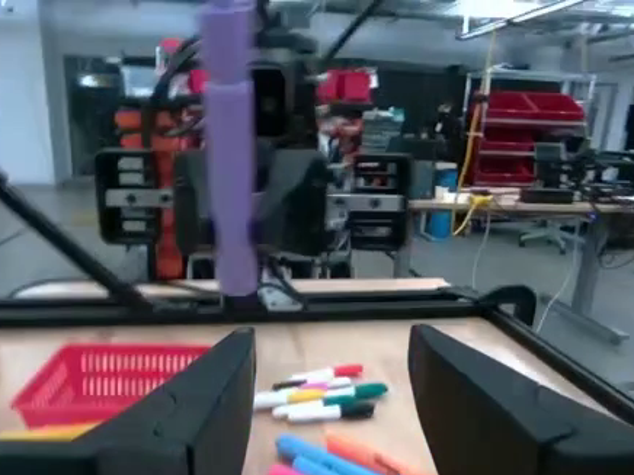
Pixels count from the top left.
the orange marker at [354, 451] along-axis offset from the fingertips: 21.6 centimetres
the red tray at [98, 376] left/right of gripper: left
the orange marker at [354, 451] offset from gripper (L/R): right: 4.7 centimetres
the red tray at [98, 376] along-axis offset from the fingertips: 30.2 centimetres
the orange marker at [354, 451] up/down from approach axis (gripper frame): down: 22.8 centimetres
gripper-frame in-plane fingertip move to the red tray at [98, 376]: left: 19.7 centimetres and down: 21.4 centimetres
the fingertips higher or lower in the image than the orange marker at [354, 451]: higher
